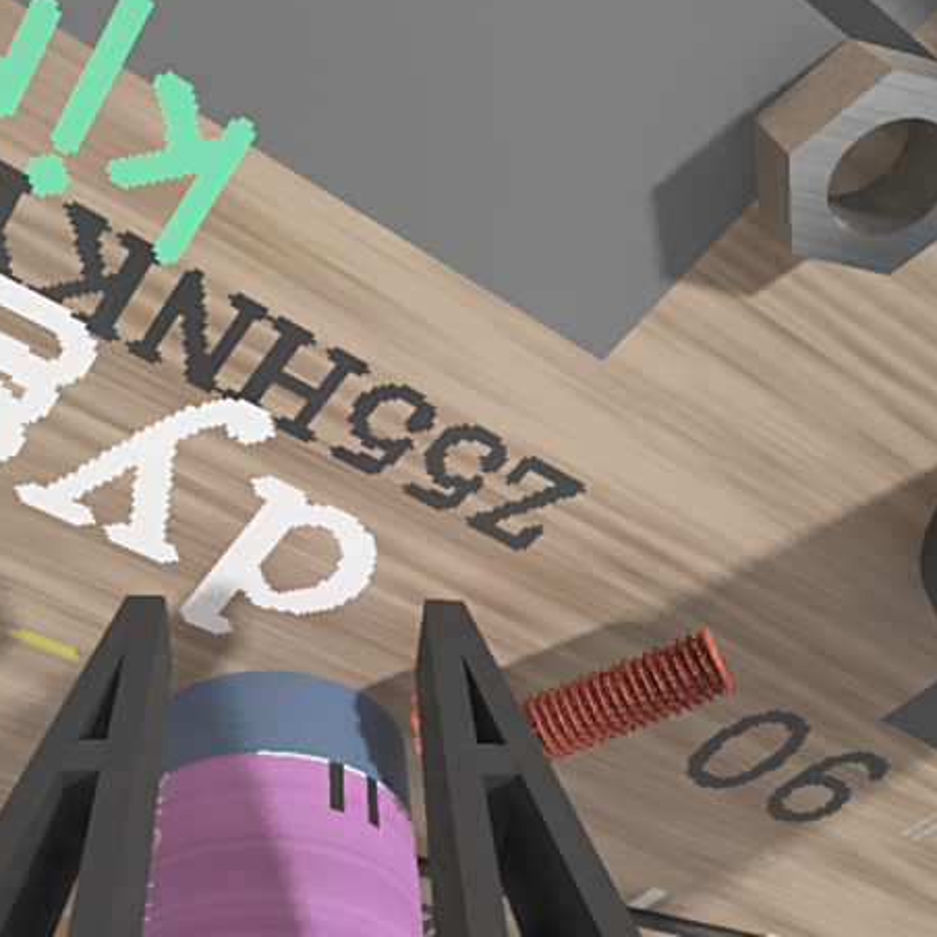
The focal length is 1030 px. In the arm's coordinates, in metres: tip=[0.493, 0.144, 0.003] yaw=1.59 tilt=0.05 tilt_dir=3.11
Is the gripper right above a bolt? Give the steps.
Bolt: pixel (625, 695)
Spot straight below the gripper: (297, 482)
Error right in the image ~ 0.046 m
Error up in the image ~ -0.026 m
Image right, in the arm's axes = (cos(yaw), sin(yaw)) = (cos(1.59), sin(1.59)) = (-0.019, 1.000)
Image up, in the arm's axes = (-sin(yaw), cos(yaw)) = (-1.000, -0.019)
Move = error right * image right + error up * image up = 0.046 * (-0.019, 1.000) + (-0.026) * (-1.000, -0.019) = (0.025, 0.046) m
Target = tip + move = (0.493, 0.144) + (0.025, 0.046) = (0.518, 0.190) m
Distance to move = sqrt(0.025**2 + 0.046**2) = 0.052 m
Lined up (within 0.02 m)? 0.052 >= 0.02, so no
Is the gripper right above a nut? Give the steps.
Nut: pixel (909, 189)
Spot straight below the gripper: (297, 482)
Error right in the image ~ 0.063 m
Error up in the image ~ 0.045 m
Image right, in the arm's axes = (cos(yaw), sin(yaw)) = (cos(1.59), sin(1.59)) = (-0.019, 1.000)
Image up, in the arm's axes = (-sin(yaw), cos(yaw)) = (-1.000, -0.019)
Move = error right * image right + error up * image up = 0.063 * (-0.019, 1.000) + 0.045 * (-1.000, -0.019) = (-0.046, 0.062) m
Target = tip + move = (0.493, 0.144) + (-0.046, 0.062) = (0.447, 0.206) m
Distance to move = sqrt((-0.046)**2 + 0.062**2) = 0.077 m
Lined up (within 0.02 m)? 0.077 >= 0.02, so no
